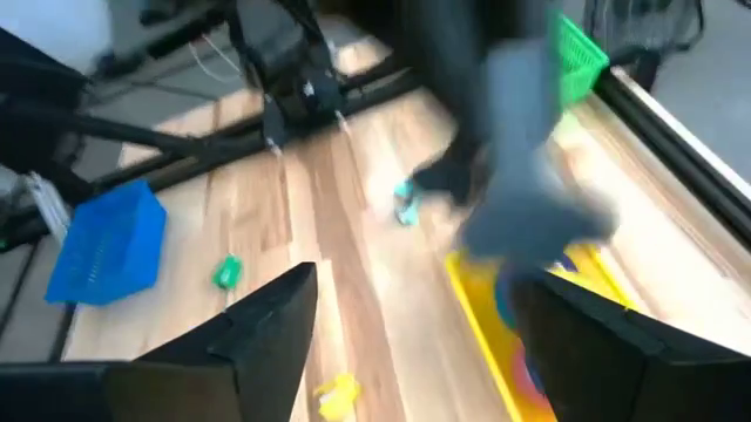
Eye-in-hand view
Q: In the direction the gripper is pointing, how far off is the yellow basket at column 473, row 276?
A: About 0.221 m
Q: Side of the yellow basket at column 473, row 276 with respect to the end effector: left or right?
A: Right
